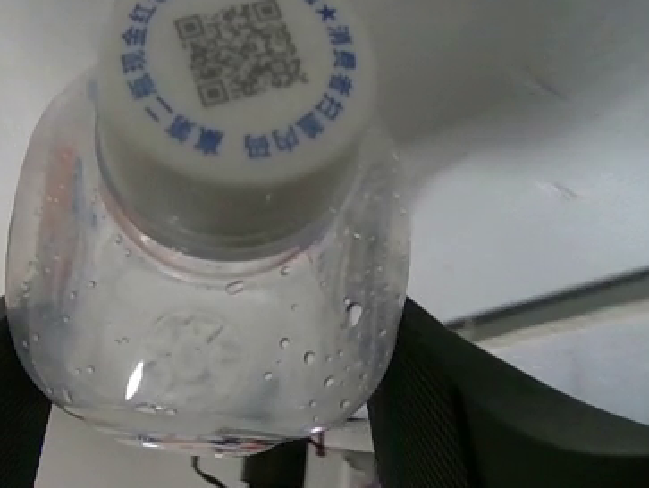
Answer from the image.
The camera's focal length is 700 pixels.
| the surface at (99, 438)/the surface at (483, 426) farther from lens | the surface at (99, 438) |
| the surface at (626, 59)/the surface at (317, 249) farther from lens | the surface at (626, 59) |
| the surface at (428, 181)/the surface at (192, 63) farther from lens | the surface at (428, 181) |
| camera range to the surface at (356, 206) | 0.10 m |
